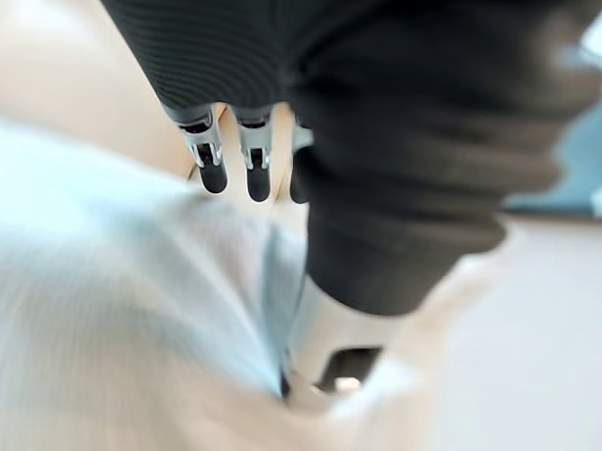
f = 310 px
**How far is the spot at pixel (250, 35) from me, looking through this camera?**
Its depth is about 6.4 cm.

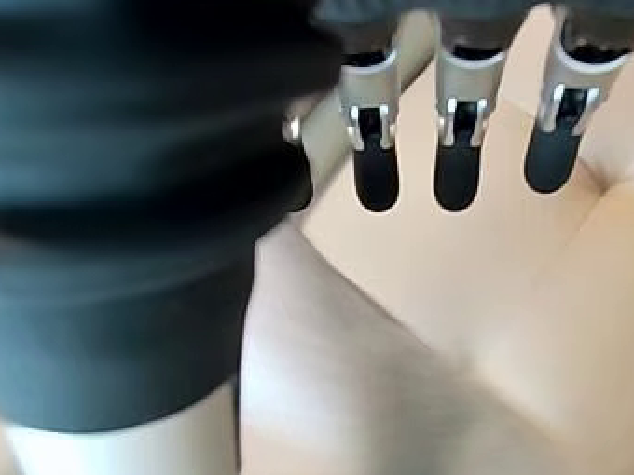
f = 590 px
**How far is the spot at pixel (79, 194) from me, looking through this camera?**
Its depth is about 5.7 cm.

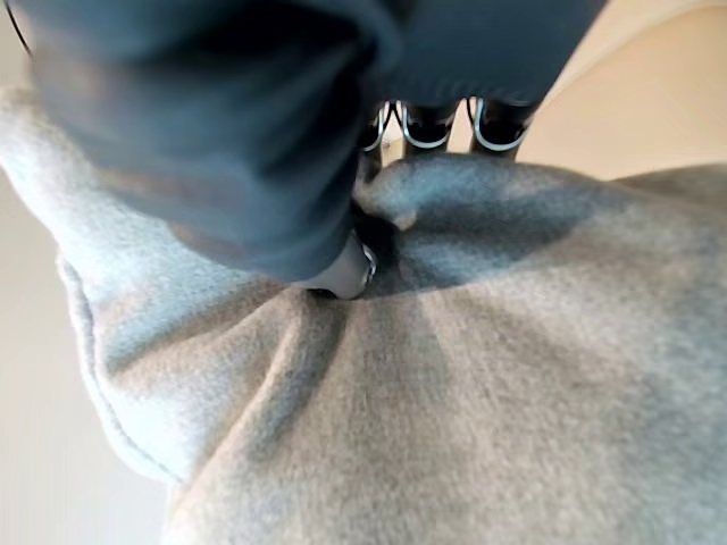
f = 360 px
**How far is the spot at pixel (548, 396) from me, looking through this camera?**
Its depth is about 8.8 cm.

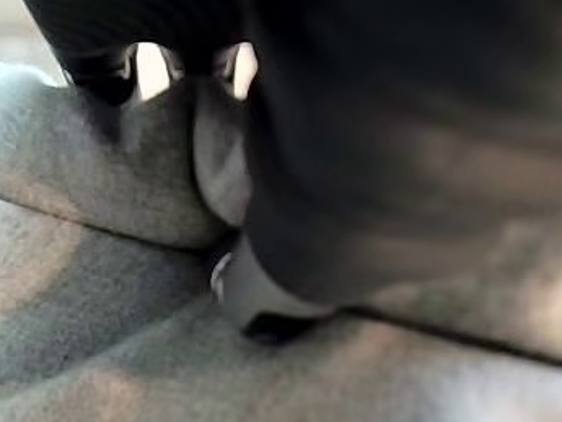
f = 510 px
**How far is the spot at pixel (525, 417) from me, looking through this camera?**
Its depth is about 8.5 cm.

